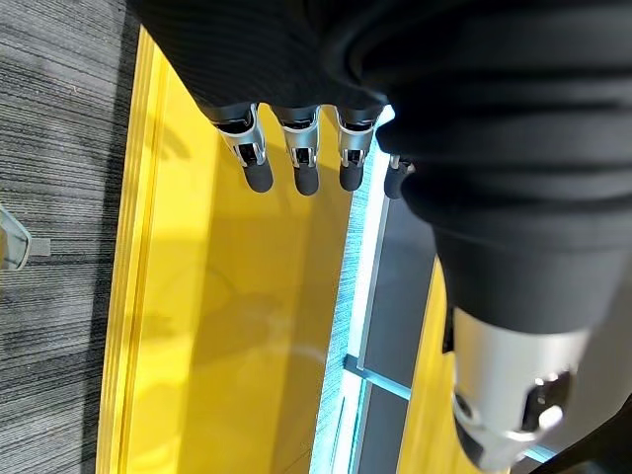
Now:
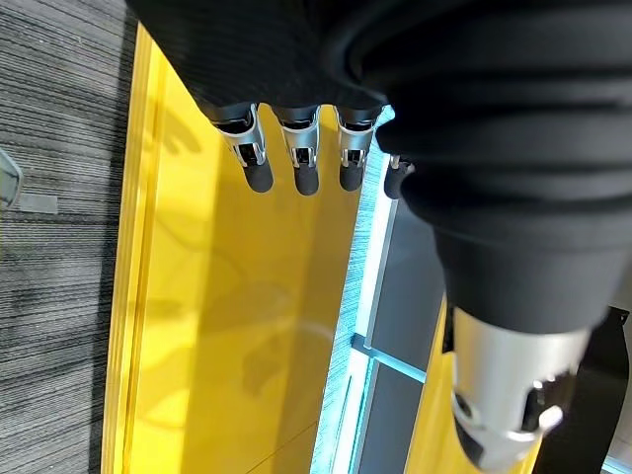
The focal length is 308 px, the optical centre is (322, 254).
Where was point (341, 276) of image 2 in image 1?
[332, 298]
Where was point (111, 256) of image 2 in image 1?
[102, 293]
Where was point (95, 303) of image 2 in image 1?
[86, 341]
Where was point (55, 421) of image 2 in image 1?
[45, 462]
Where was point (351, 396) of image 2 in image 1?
[344, 419]
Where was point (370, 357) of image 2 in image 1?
[363, 379]
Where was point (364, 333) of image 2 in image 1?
[357, 354]
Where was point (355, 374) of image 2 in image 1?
[348, 397]
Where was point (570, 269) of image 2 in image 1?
on the gripper
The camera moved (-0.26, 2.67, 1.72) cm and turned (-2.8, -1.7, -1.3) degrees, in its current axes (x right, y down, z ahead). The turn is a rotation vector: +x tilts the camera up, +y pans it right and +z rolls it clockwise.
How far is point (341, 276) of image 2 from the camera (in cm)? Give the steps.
Same point in image 1: (332, 298)
Lens distortion: small
Corrected for the turn = (332, 298) rotated by (2.8, 1.7, 1.3) degrees = (340, 283)
Disparity in y = 283 − 276 = 7 px, too small to triangulate
Estimated depth ≈ 69.6 cm
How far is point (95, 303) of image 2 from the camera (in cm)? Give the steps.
Same point in image 1: (86, 341)
Lens distortion: small
Corrected for the turn = (86, 341) rotated by (2.8, 1.7, 1.3) degrees = (101, 318)
Disparity in y = 318 − 303 = 15 px
Pixels from centre = 318 − 254 = 64 px
Depth = (focal length × move down − pixels from centre × move ahead) / disparity = (308 × 2.67 − 64 × 1.72) / 15 = (822.36 − 110.08) / 15 = 712.28 / 15 = 47.5 cm
